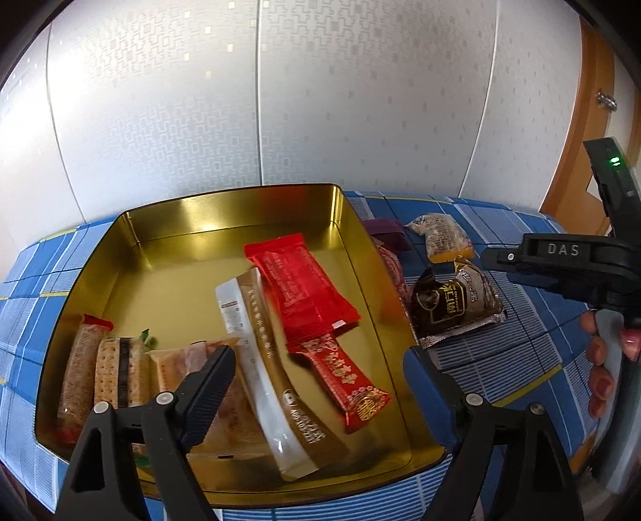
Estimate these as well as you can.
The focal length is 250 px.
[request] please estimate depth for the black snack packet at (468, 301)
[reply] Roughly 190 mm
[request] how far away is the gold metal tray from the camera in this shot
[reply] Roughly 233 mm
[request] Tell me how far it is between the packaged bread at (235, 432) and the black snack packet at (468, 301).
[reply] Roughly 209 mm
